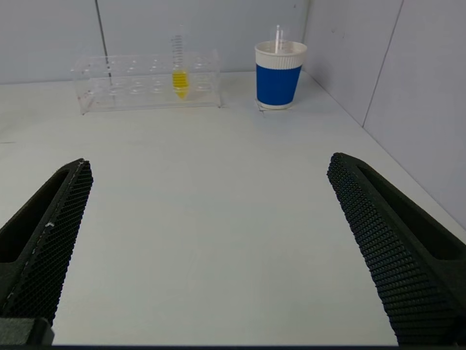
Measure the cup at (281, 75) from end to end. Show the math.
Physical size ≈ 10.5 cm
Edge pixels: (281, 42), (281, 109)
Apparent size = 109 − 42 = 67 px
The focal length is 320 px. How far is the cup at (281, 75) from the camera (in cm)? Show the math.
Distance from the camera = focal length × physical size / apparent size = 320 × 10.5 / 67 = 50.1 cm
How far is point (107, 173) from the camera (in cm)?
39.0
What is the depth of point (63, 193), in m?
0.099
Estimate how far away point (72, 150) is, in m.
0.438
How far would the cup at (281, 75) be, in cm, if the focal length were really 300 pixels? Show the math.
Distance from the camera = focal length × physical size / apparent size = 300 × 10.5 / 67 = 47.0 cm
